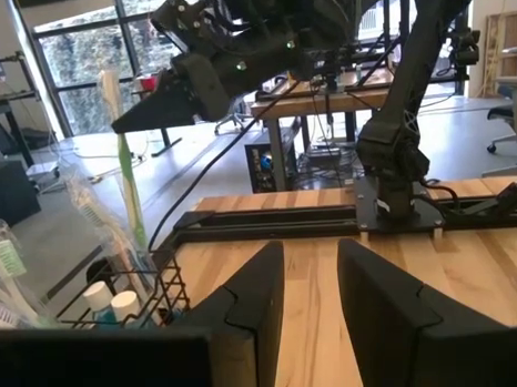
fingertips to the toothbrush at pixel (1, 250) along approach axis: 5.3 in
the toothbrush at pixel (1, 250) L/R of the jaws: Left
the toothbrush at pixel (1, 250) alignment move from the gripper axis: 8.6 in left, 3.0 in down
